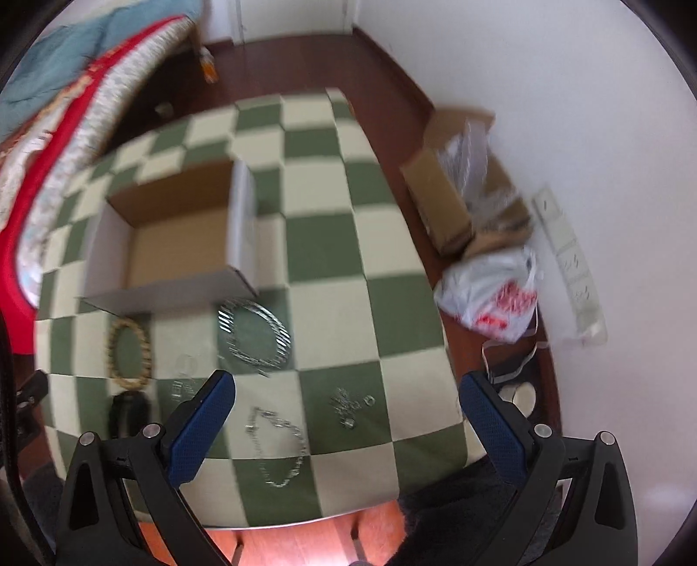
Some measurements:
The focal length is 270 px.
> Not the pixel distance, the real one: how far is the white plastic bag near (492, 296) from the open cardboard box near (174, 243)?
64.4 cm
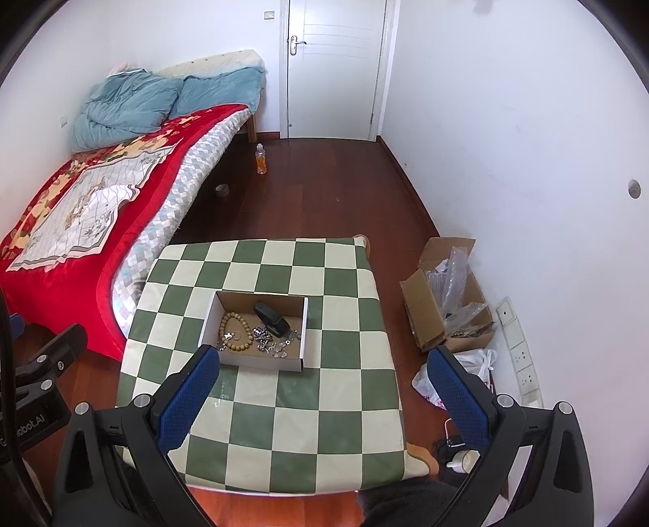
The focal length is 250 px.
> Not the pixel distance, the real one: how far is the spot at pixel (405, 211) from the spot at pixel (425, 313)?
85.3 cm
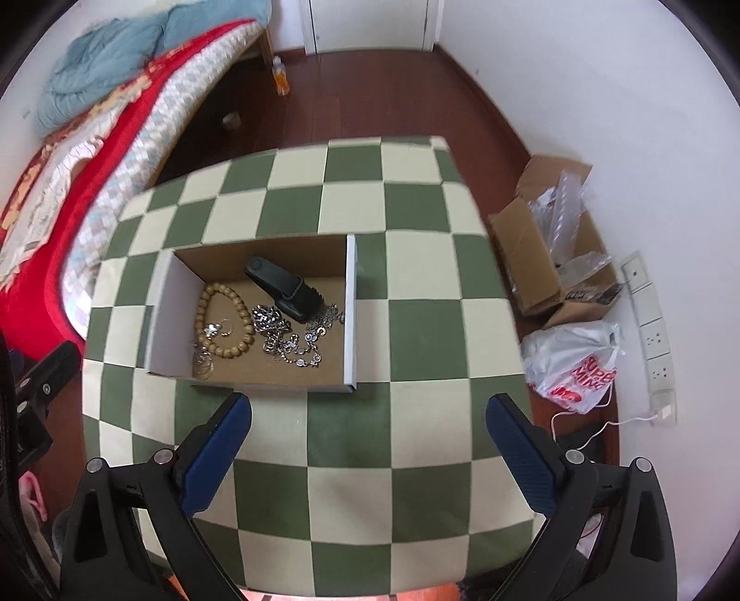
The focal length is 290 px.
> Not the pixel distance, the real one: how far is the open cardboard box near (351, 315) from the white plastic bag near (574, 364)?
59.6 cm
